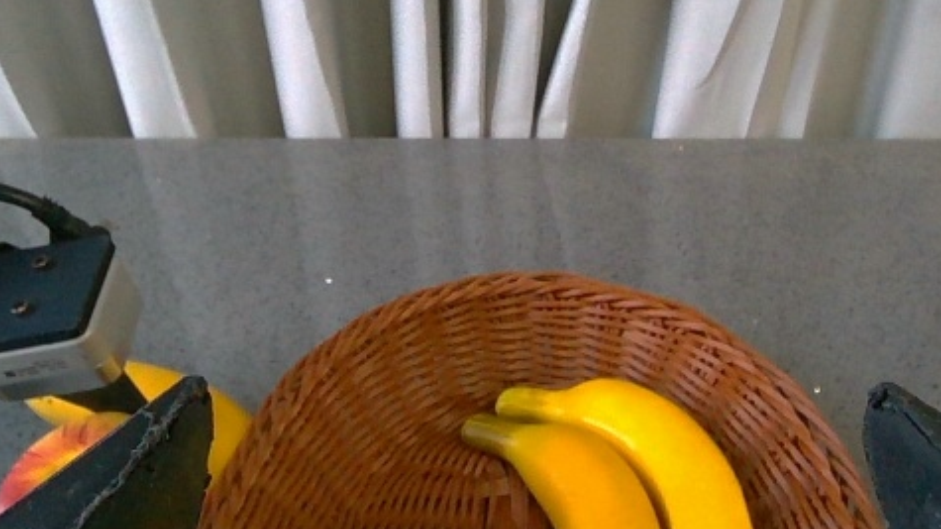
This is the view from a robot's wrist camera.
the red apple @ 66,440 approach-axis distance ahead of gripper ... 15.4 centimeters
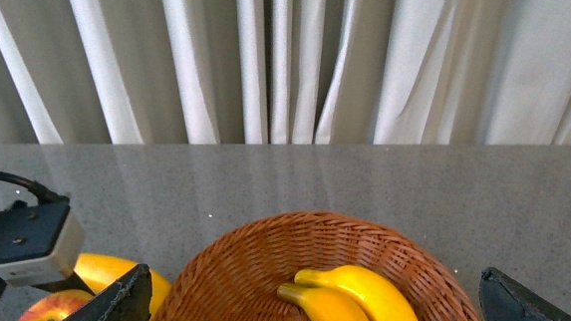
the red apple @ 51,309 approach-axis distance ahead of gripper ... 12.6 centimeters
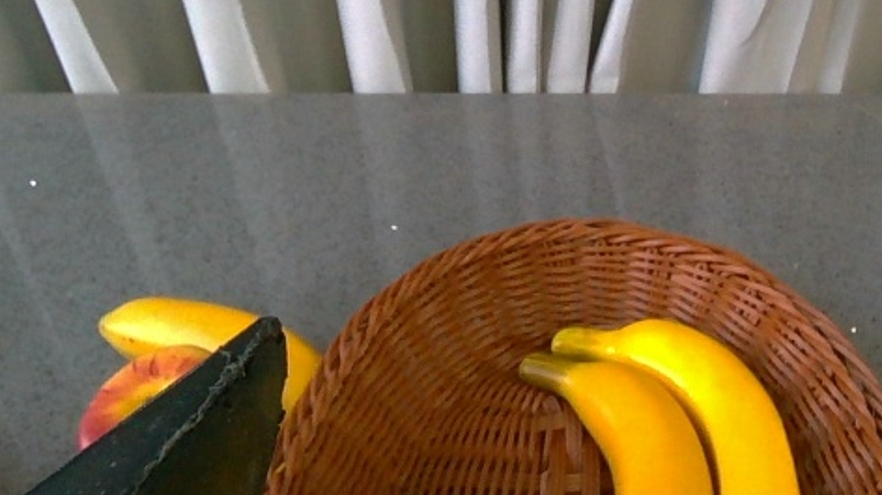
the red apple @ 148,374 approach-axis distance ahead of gripper ... 17.6 centimeters
